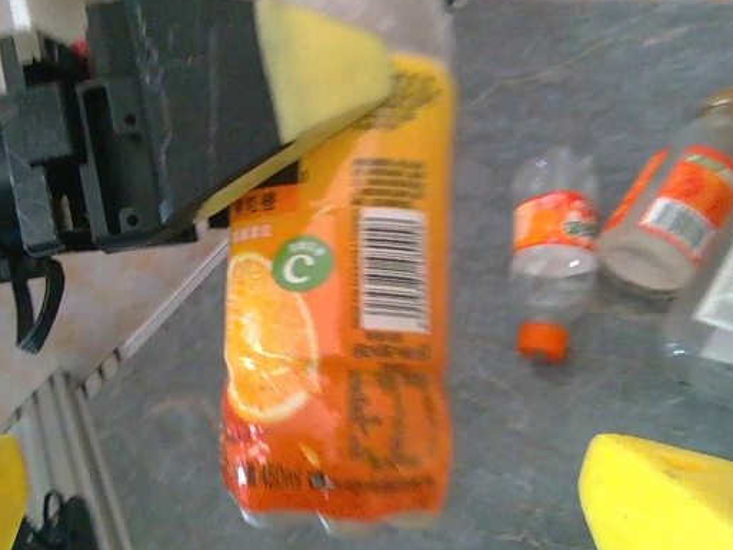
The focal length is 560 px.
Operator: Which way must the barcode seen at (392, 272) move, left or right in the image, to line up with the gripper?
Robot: left
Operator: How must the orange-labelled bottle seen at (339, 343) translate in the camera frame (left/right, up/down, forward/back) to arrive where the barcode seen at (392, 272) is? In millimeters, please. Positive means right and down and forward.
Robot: [15, -18, 7]
